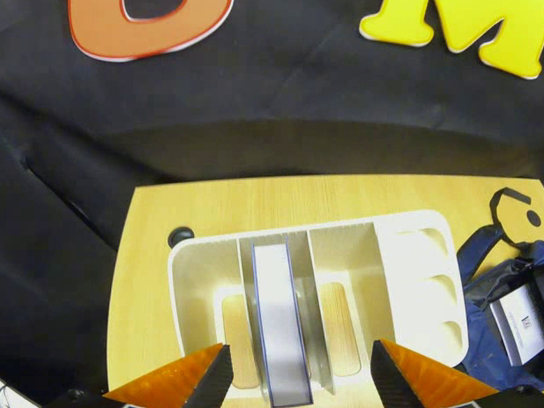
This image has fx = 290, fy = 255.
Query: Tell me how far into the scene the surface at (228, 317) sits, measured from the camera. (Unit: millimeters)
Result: 412 mm
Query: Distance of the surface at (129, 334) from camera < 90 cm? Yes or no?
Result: yes
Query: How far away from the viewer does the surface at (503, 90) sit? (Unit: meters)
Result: 0.330 m
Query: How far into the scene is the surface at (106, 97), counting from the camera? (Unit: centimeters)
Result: 39.9 cm
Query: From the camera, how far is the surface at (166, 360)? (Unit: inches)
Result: 14.8 in
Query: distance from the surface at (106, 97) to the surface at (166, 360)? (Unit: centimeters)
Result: 52.2 cm
